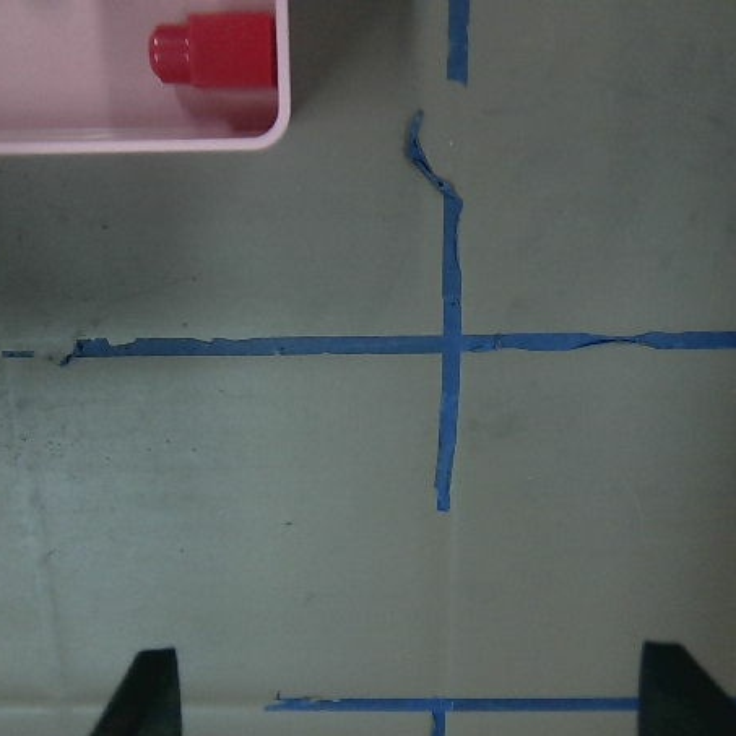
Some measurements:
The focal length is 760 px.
To reach the red block @ <215, 49>, the hand has to go left.
In the camera picture, the vertical way to aim at the red block @ <215, 49> is up.
Along where the gripper points, the separation between its tips and the red block @ <215, 49> is 8.3 in.
